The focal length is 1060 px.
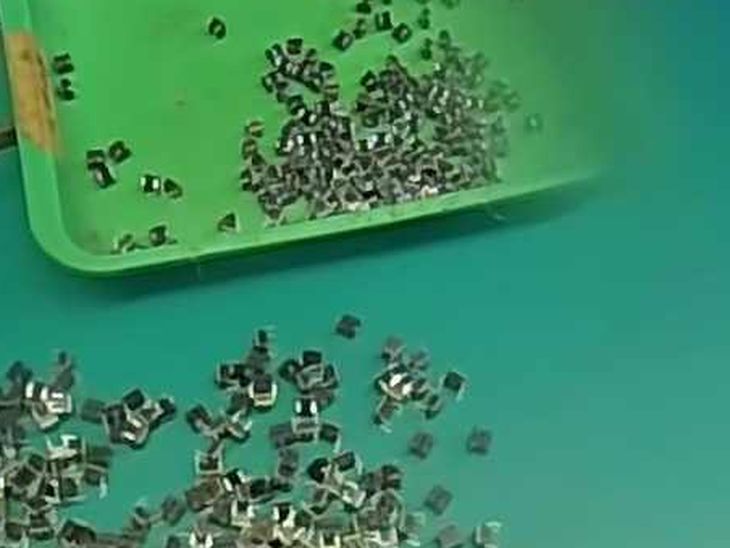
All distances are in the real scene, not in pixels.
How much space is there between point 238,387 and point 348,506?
0.051m

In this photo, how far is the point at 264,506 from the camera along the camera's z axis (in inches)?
11.84

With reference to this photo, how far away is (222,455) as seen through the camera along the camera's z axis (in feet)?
1.020

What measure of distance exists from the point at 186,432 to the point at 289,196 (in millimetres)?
94

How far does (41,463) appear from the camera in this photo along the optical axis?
304 millimetres

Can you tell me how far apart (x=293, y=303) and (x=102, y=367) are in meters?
0.063

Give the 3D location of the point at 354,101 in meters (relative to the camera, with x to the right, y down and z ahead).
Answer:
(-0.004, -0.063, 0.386)

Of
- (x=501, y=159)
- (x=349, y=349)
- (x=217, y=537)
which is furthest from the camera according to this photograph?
(x=501, y=159)

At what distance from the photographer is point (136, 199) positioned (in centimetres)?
36.0

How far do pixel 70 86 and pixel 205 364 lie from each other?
124 mm

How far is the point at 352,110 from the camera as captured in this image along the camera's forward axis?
1.259ft

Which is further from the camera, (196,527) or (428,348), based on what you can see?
(428,348)

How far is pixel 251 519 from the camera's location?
0.298 m

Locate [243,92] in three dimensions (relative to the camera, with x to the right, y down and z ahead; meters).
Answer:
(-0.045, -0.067, 0.389)

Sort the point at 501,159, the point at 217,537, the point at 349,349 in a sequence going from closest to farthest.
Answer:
the point at 217,537
the point at 349,349
the point at 501,159

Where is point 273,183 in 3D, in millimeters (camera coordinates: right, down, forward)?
(-32, -31, 367)

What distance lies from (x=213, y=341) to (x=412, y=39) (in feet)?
0.486

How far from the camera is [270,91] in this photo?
0.388 m

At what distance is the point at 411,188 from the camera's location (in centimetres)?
37.0

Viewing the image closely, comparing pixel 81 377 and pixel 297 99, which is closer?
pixel 81 377

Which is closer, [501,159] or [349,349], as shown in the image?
[349,349]

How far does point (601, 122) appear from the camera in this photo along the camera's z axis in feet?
1.288

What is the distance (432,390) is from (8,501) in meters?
0.129
